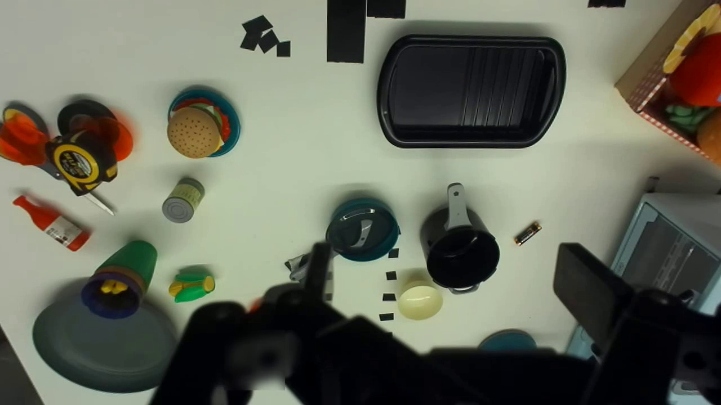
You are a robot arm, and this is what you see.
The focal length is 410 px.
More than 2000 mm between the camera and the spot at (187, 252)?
no
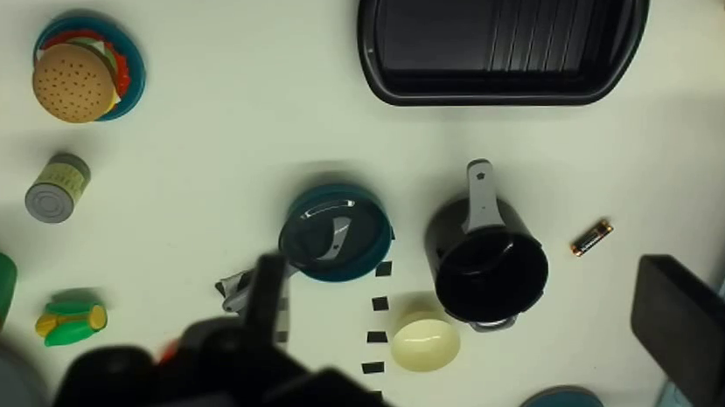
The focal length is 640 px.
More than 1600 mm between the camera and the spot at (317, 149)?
no
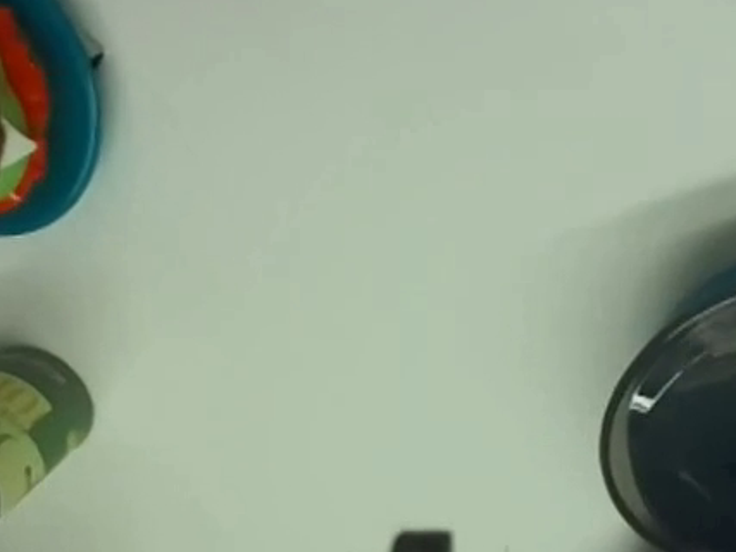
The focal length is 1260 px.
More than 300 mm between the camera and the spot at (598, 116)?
yes
